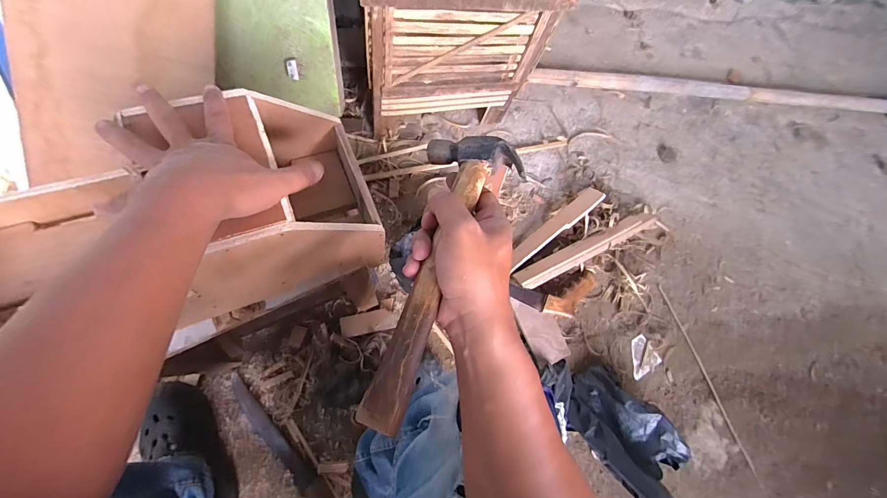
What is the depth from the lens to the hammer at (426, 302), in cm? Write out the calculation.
Edge pixels: (474, 135), (394, 435)
Physical size across the view: about 24.2 cm
Size in the image = sqrt((474 - 394)^2 + (435 - 135)^2) = 310 px
Focal length: about 370 px
Depth = focal length * physical size / size in the image = 370 * 24.2 / 310 = 28.9 cm
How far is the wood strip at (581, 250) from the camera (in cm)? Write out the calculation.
Edge pixels: (516, 280), (656, 219)
Physical size across the view: about 35.1 cm
Size in the image = sqrt((656 - 516)^2 + (280 - 219)^2) = 153 px
Depth = focal length * physical size / size in the image = 370 * 35.1 / 153 = 84.9 cm
